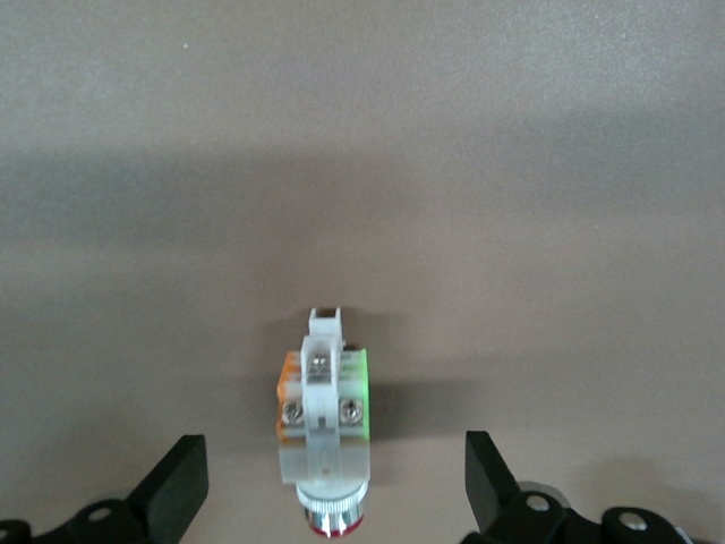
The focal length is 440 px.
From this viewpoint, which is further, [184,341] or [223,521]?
[223,521]

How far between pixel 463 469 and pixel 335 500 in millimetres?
64

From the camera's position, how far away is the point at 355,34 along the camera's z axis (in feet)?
0.428

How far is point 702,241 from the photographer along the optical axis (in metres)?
0.156

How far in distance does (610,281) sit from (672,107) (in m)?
0.060

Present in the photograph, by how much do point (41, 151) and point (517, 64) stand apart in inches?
6.02

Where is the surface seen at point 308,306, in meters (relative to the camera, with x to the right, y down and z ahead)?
(-0.021, 0.011, 0.161)

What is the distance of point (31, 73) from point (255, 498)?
177 millimetres

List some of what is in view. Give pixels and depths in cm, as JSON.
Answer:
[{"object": "button", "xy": [322, 419], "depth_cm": 13.8}]

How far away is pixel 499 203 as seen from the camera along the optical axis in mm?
149

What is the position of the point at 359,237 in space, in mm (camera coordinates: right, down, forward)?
(-2, -14, 152)

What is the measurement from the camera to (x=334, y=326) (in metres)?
0.151

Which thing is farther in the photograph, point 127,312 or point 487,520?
point 127,312

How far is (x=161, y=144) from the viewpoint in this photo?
0.459ft

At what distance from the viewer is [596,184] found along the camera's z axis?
148 millimetres

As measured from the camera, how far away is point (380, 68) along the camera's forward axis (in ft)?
0.439

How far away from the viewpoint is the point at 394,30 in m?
0.130

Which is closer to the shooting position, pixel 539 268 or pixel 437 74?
pixel 437 74
